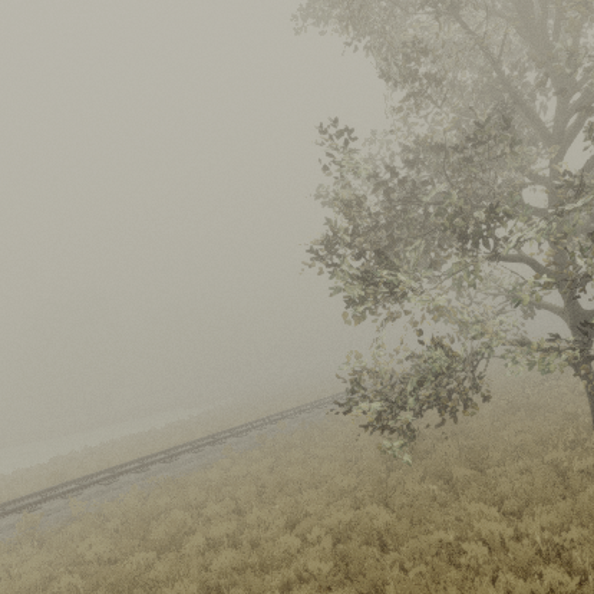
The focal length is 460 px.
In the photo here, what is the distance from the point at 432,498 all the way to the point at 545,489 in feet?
8.24

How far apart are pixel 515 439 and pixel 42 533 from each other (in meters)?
13.3

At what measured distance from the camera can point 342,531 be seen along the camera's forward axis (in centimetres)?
847

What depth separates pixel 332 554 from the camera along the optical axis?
7.39 meters

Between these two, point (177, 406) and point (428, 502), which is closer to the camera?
point (428, 502)

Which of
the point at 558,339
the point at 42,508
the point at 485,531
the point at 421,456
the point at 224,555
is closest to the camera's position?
the point at 485,531

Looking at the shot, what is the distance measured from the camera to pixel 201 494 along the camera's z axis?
484 inches

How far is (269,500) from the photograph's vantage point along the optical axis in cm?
1149

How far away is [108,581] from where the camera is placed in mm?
7627

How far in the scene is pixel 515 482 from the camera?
870 cm

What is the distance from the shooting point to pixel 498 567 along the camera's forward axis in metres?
6.00

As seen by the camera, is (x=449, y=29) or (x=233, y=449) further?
(x=233, y=449)

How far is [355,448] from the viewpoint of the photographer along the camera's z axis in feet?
51.6

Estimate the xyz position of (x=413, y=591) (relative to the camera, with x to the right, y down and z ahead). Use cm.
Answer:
(148, 374, 523)

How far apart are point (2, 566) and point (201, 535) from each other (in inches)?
196

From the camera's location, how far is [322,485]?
11667 mm

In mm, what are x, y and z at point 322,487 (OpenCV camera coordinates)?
(667, 4974, 11335)

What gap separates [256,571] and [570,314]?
949 cm

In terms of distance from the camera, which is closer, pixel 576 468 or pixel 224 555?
pixel 224 555

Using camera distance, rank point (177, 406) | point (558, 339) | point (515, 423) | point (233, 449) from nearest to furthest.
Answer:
point (558, 339) < point (515, 423) < point (233, 449) < point (177, 406)

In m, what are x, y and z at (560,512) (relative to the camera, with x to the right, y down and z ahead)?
(4.35, 3.56, 6.77)
